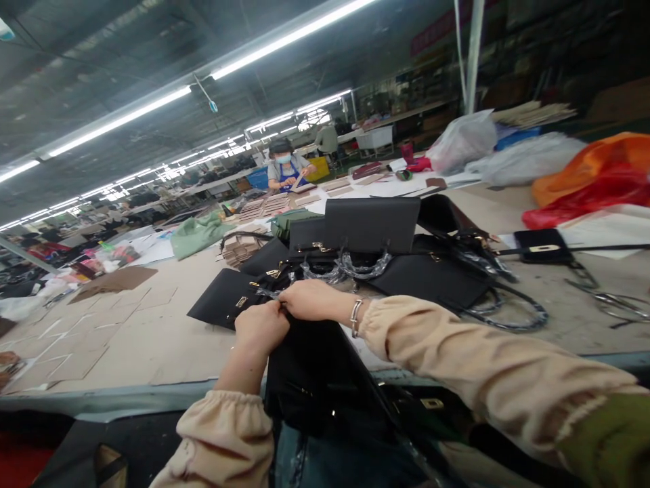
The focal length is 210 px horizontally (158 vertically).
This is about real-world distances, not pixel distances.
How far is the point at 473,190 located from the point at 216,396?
1.27 meters

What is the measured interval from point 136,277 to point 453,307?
1482 mm

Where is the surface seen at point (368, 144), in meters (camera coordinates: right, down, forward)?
(0.783, -2.568, 4.530)

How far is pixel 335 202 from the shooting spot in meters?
0.61

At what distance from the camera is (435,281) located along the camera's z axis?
22.10 inches

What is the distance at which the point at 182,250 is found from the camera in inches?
45.89

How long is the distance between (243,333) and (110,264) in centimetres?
170.3

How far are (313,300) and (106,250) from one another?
6.171 ft

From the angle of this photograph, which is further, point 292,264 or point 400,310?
point 292,264

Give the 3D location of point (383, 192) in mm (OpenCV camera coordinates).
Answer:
(298, -370, 1266)

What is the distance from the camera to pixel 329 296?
12.07 inches

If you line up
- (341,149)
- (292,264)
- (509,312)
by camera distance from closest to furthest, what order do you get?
(509,312)
(292,264)
(341,149)

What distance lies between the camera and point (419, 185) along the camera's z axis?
1.29m

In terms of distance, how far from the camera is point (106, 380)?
469 mm

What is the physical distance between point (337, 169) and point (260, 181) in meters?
2.14

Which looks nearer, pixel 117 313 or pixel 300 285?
pixel 300 285

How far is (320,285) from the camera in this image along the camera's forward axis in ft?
1.10

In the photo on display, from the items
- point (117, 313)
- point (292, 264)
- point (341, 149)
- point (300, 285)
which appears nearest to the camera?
point (300, 285)

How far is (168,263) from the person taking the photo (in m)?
1.12

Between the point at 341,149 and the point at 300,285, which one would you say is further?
the point at 341,149

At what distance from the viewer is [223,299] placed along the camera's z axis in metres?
0.59

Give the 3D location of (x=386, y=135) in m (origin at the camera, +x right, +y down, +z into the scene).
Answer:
(1.057, -2.630, 4.342)

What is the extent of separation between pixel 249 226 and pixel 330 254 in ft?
2.68
